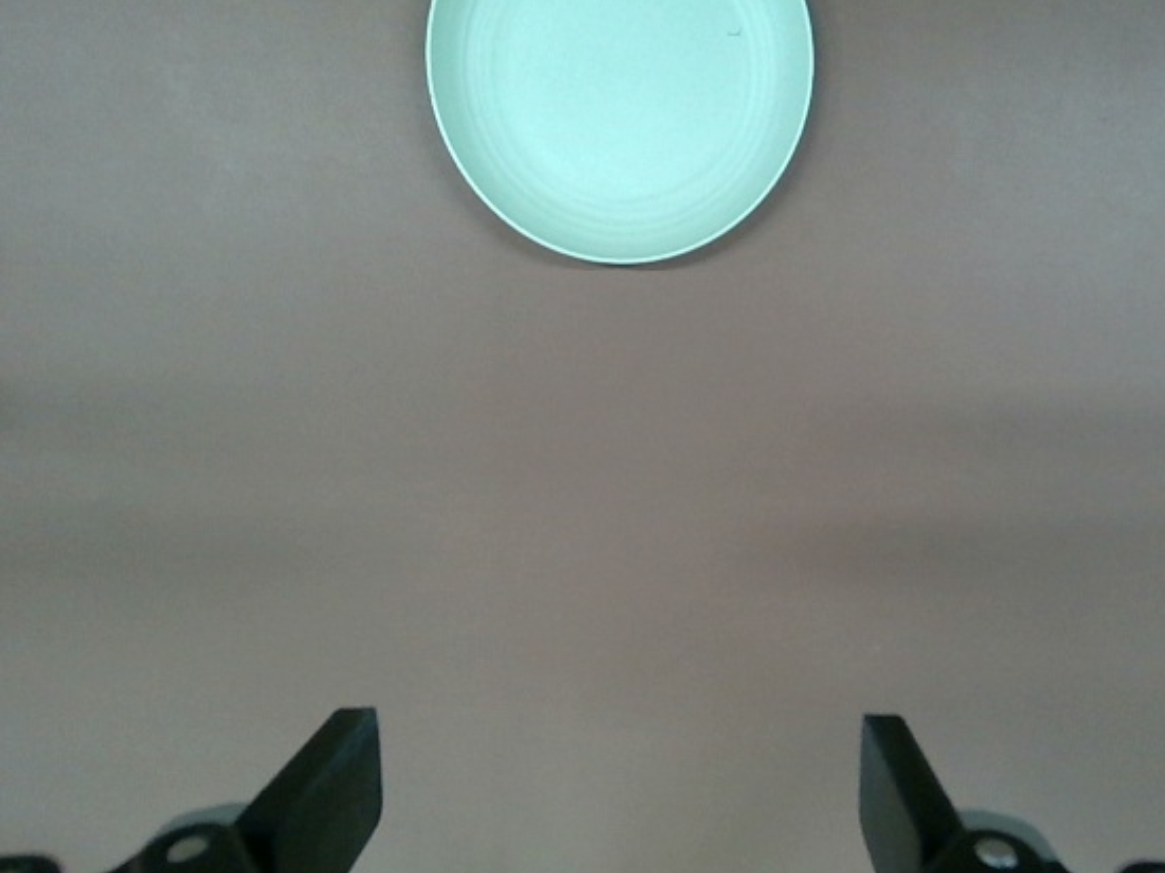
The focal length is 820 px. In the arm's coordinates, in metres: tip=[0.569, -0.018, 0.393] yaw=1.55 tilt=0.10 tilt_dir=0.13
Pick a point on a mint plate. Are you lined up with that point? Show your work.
Mint plate: at (620, 83)
Spot straight below the gripper: (651, 400)
Gap right in the image ~ -0.016 m
Gap up in the image ~ 0.198 m
Image right, in the arm's axes = (cos(yaw), sin(yaw)) = (cos(1.55), sin(1.55)) = (0.021, 1.000)
Image up, in the arm's axes = (-sin(yaw), cos(yaw)) = (-1.000, 0.021)
Move = gap right * image right + gap up * image up = -0.016 * (0.021, 1.000) + 0.198 * (-1.000, 0.021) = (-0.198, -0.012) m
Target = tip + move = (0.569, -0.018) + (-0.198, -0.012) = (0.371, -0.030) m
Distance to move = sqrt((-0.198)**2 + (-0.012)**2) = 0.198 m
Lined up (within 0.02 m)? 0.198 >= 0.02, so no
